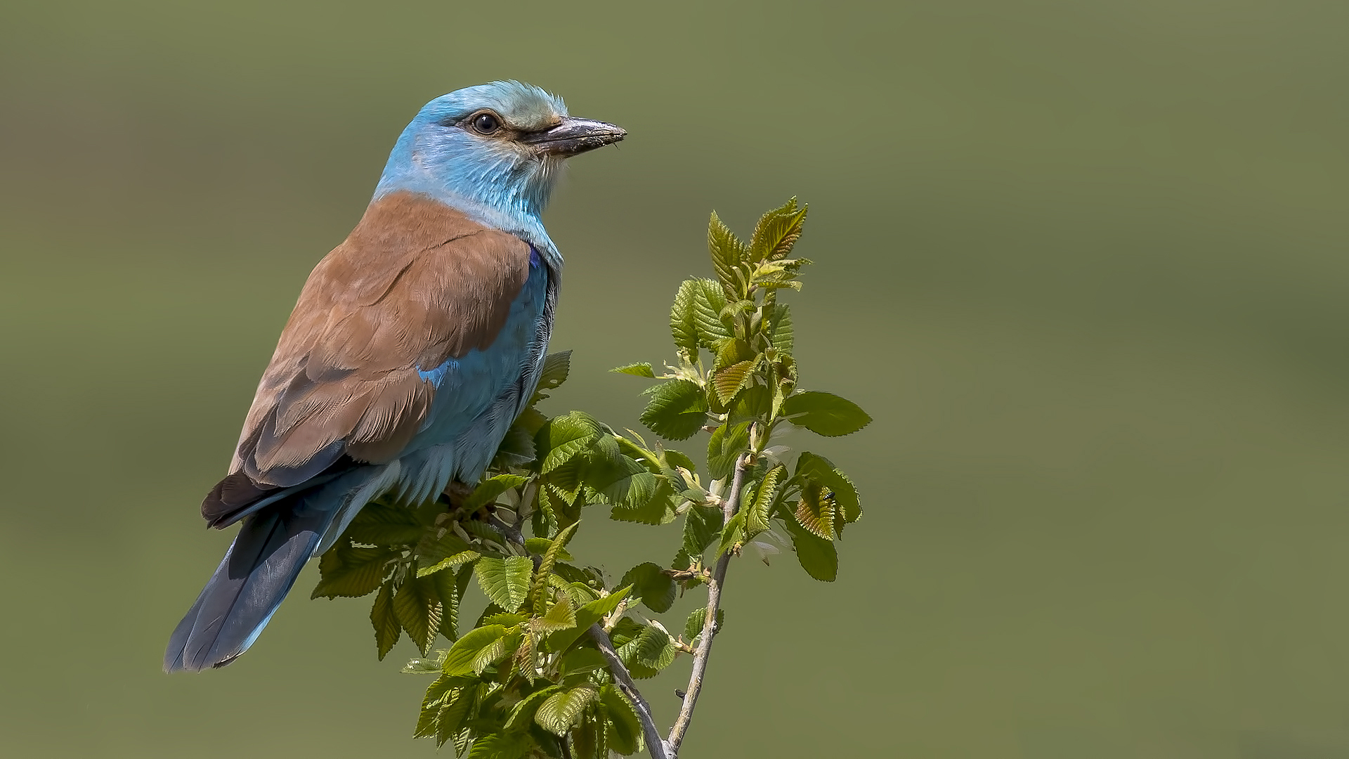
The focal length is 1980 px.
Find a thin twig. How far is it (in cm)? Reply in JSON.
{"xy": [709, 616], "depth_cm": 69.6}
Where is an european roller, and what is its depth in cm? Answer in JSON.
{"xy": [395, 353], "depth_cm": 82.8}
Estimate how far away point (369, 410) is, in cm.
80.1
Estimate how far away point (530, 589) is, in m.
0.687
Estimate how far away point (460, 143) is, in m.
0.981
